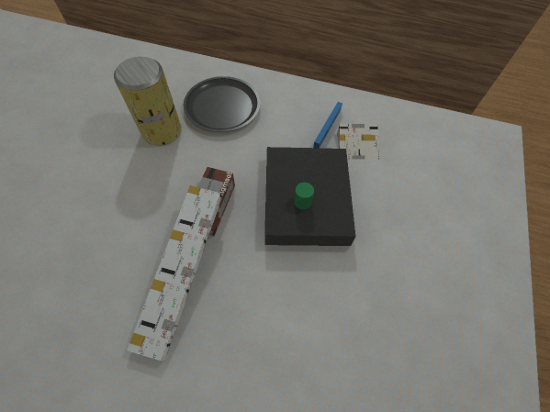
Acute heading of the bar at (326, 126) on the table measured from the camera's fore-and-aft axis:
26°
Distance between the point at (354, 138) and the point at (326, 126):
5.2 centimeters
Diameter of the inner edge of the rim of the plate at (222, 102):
12.4 centimeters
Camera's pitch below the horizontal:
60°
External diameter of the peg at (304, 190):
2.5 centimeters
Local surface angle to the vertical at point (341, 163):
90°
